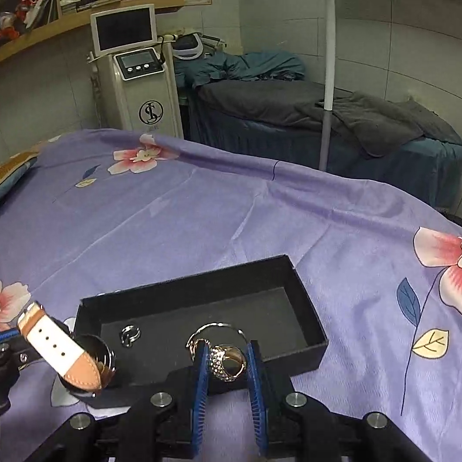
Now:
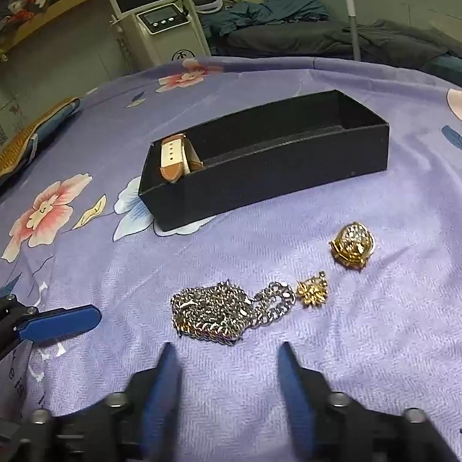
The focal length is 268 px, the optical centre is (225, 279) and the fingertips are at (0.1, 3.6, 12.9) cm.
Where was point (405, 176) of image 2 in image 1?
[335, 381]
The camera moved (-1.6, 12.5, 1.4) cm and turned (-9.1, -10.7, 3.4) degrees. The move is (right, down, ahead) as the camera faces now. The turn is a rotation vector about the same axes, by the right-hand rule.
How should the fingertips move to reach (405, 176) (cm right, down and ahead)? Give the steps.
Same point in image 1: (335, 381)
Lens distortion: too large to triangulate
Depth: about 16.3 cm
Right of the camera: about 14.0 cm
Down from the camera: about -8.0 cm
Offset = (right, down, depth) - fingertips = (14.0, -8.0, 16.3) - (0.1, 3.6, 12.9) = (13.9, -11.6, 3.4) cm
Would the fingertips close on that exact spot? no
